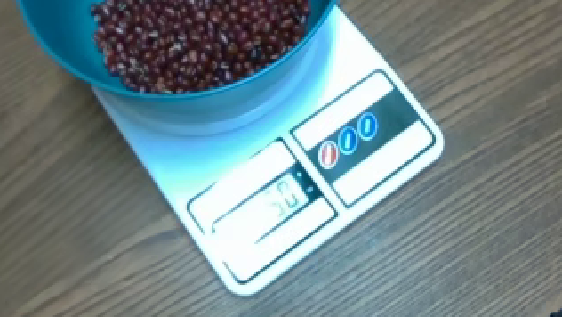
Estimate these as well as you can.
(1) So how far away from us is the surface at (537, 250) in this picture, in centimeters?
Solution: 33.5 centimeters
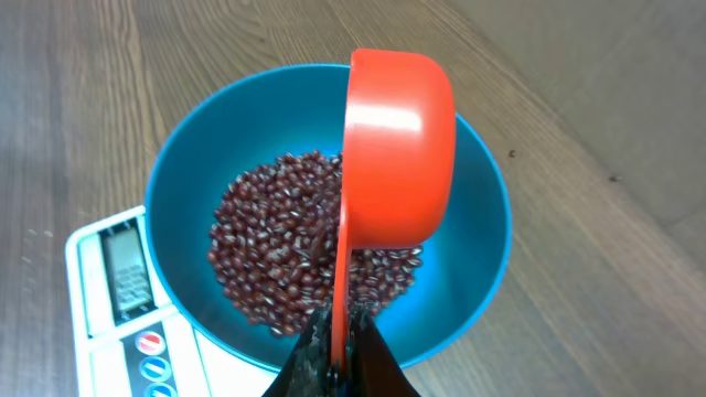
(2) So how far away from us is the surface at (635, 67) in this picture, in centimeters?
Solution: 29.5 centimeters
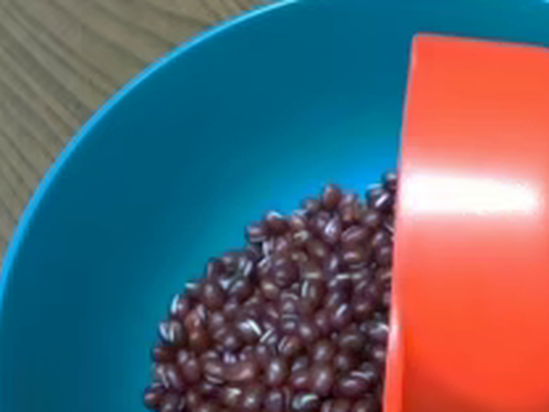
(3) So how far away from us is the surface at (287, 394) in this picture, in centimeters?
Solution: 20.7 centimeters
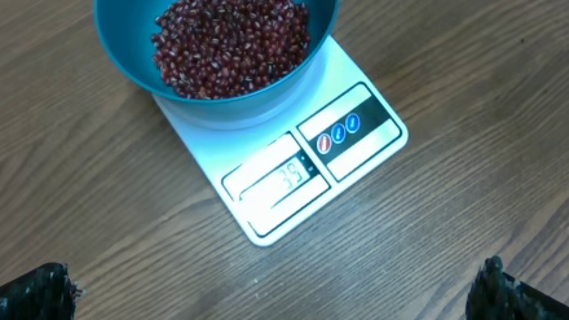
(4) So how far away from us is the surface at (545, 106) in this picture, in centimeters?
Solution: 35.5 centimeters
